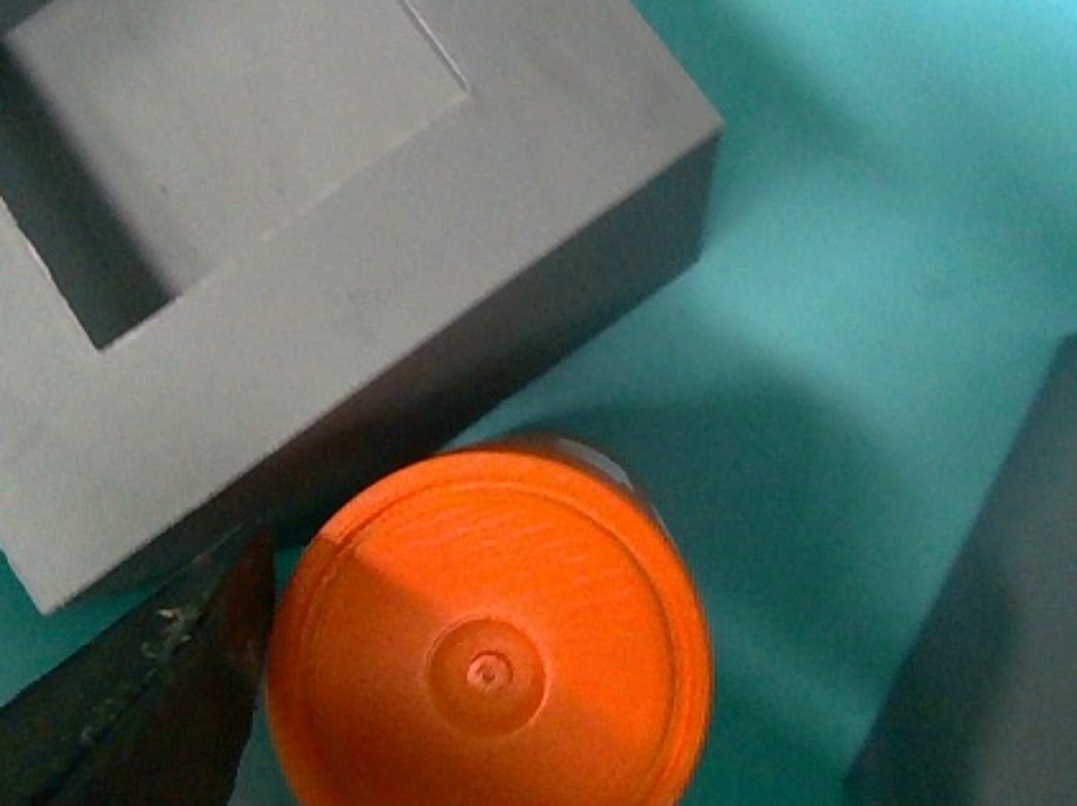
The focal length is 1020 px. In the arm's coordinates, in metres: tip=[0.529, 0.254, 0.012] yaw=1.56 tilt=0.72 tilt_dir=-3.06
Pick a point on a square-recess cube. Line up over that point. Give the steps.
Square-recess cube: at (223, 128)
Going straight down, the gripper lands at: (670, 548)
Error right in the picture ≈ -0.056 m
Error up in the picture ≈ 0.049 m
Picture right, in the arm's axes = (cos(yaw), sin(yaw)) = (cos(1.56), sin(1.56)) = (0.011, 1.000)
Picture up, in the arm's axes = (-sin(yaw), cos(yaw)) = (-1.000, 0.011)
Move = error right × picture right + error up × picture up = -0.056 × (0.011, 1.000) + 0.049 × (-1.000, 0.011) = (-0.050, -0.055) m
New position = tip + move = (0.529, 0.254) + (-0.050, -0.055) = (0.479, 0.199) m
Distance to move = √((-0.050)² + (-0.055)²) = 0.074 m
Already lined up (within 0.02 m)? 0.074 ≥ 0.02, so no
